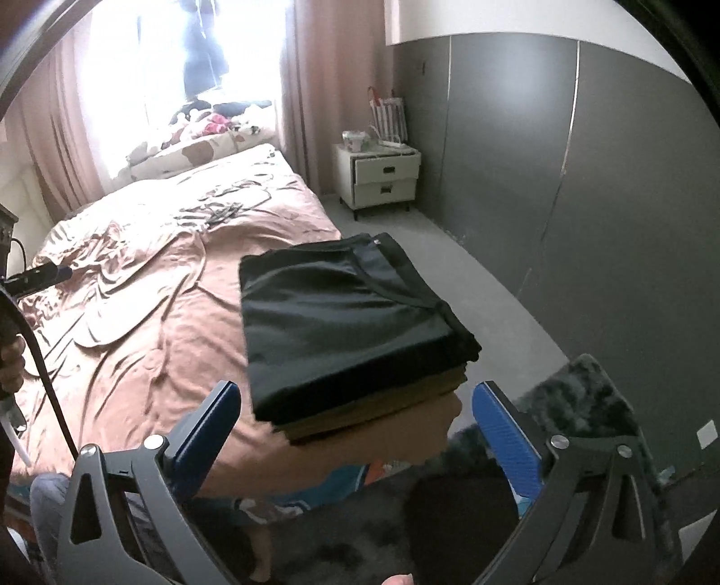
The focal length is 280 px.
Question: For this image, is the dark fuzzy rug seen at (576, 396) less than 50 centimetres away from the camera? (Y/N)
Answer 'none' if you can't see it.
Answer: N

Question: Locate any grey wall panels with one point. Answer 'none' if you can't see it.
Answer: (585, 203)

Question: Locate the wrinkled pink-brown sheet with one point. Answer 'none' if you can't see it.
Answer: (149, 288)

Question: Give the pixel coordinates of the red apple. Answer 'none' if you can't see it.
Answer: none

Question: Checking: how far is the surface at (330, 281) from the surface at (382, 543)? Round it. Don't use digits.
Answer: fifty-nine centimetres

